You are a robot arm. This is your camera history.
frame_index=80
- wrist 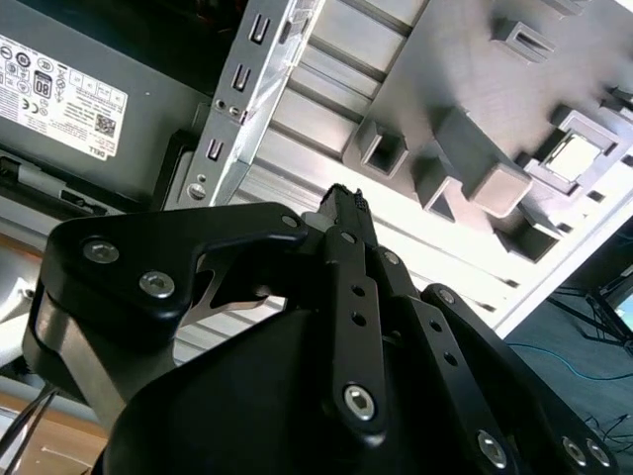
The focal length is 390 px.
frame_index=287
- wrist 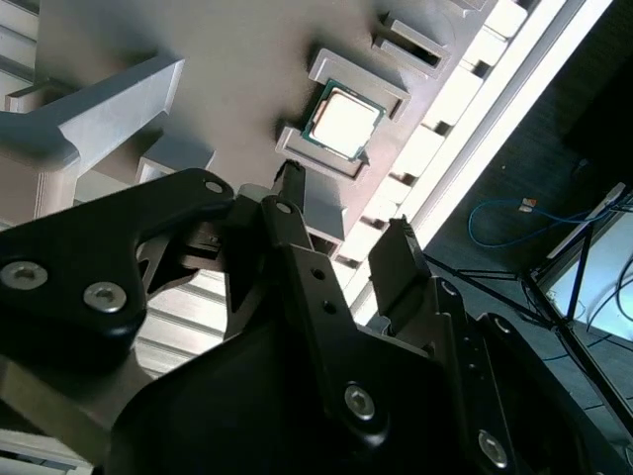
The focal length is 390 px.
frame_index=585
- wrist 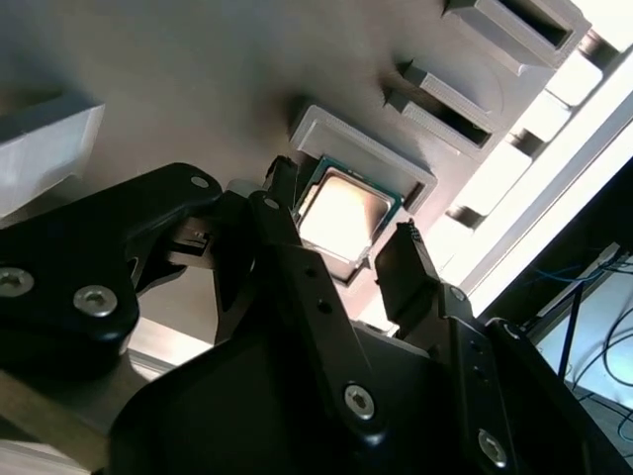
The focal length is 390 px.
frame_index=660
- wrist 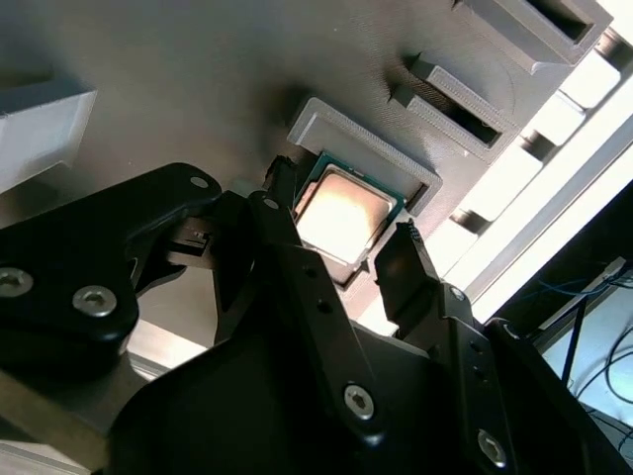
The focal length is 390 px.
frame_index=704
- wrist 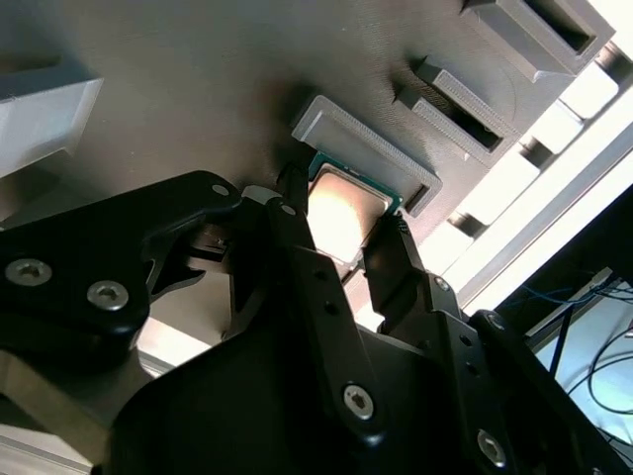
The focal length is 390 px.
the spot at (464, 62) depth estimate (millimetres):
137
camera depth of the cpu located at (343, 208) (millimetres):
148
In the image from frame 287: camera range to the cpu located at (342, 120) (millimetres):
225
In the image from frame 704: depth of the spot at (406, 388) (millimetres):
78
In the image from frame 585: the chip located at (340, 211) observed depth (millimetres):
154
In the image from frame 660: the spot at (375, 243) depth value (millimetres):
157
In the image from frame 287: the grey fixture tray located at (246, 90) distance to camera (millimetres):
230
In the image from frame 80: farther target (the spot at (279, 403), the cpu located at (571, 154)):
cpu located at (571, 154)
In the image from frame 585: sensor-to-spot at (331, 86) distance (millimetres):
146
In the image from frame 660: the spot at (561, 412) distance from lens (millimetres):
85
